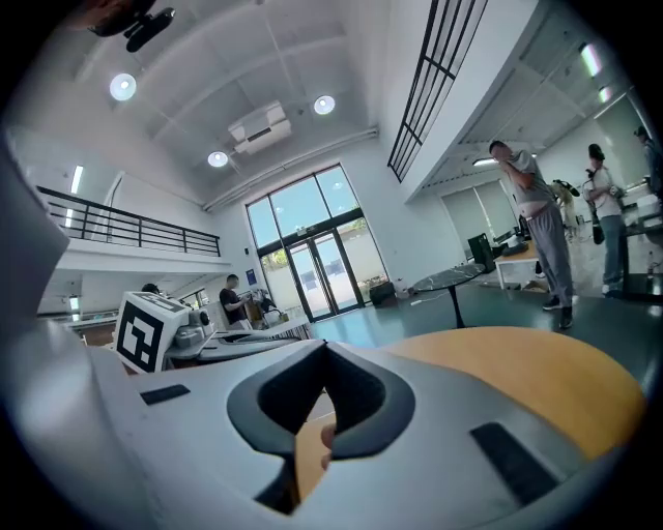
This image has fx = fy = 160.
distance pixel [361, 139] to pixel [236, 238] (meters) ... 4.6
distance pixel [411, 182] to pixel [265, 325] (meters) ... 4.8
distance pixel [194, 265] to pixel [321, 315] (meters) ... 3.5
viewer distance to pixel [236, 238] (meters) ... 4.3
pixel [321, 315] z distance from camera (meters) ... 4.2
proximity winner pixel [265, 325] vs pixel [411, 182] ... pixel [411, 182]
